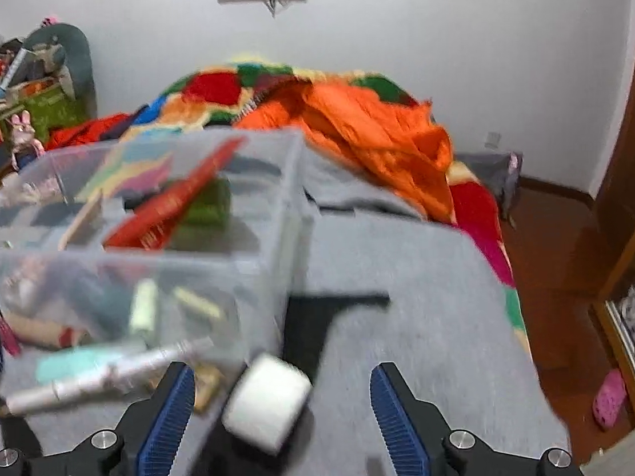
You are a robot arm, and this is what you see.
### Seen from the camera, which is farther off, the white pen or the grey blanket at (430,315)?
The grey blanket

### The white tape roll: how wide?
2.8 centimetres

### How far is the white tape roll at (267,401) located from the orange cloth at (372,132)?
43.9 centimetres

